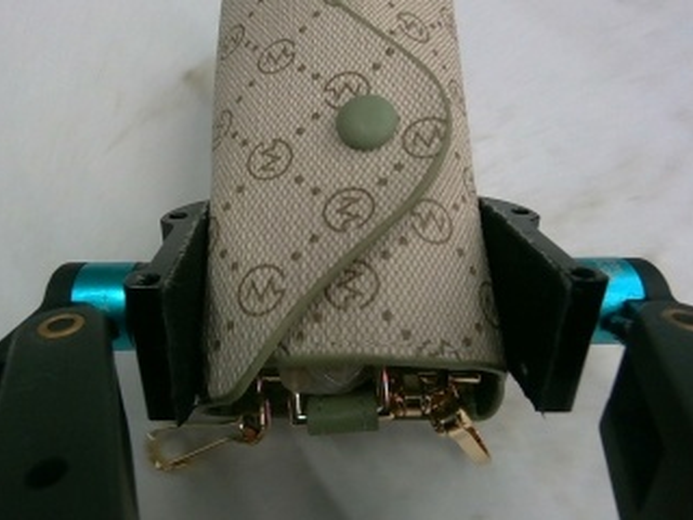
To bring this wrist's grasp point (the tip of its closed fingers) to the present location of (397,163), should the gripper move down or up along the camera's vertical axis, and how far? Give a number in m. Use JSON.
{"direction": "up", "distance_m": 0.024}

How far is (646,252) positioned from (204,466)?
0.404 feet

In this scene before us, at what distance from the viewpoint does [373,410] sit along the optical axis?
0.273ft

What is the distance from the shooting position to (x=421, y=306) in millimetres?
82

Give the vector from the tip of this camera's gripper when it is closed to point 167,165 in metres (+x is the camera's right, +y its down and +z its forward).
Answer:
(-0.048, -0.032, 0.011)

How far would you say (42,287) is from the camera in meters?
0.105

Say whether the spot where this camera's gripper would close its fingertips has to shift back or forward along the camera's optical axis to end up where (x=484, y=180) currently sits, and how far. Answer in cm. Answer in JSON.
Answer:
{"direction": "forward", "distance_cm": 2.2}

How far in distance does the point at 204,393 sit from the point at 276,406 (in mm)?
15

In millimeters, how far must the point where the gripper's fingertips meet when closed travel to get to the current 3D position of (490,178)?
55

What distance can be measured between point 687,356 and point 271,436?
0.070 meters

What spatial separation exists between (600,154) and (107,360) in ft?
0.469

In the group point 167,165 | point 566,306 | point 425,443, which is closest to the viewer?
point 566,306

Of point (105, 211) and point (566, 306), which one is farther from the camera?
point (105, 211)

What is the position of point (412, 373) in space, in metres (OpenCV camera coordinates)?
(0.012, 0.021, 0.086)

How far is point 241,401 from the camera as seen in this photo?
8.4 cm

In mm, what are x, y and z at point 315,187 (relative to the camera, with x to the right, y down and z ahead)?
(-6, -13, 86)

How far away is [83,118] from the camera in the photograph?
12.7 centimetres

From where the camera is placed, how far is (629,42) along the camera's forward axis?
170 millimetres

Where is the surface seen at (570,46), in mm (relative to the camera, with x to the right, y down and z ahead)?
(76, -72, 166)

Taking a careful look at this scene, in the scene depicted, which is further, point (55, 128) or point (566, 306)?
point (55, 128)

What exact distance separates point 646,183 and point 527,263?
0.272 feet

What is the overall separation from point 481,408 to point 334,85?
0.233 ft

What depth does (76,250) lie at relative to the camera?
110 millimetres

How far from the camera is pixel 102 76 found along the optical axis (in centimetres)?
13.5

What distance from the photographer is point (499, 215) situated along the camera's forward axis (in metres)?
0.094

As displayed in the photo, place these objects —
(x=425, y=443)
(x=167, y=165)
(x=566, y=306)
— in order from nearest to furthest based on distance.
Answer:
(x=566, y=306), (x=425, y=443), (x=167, y=165)
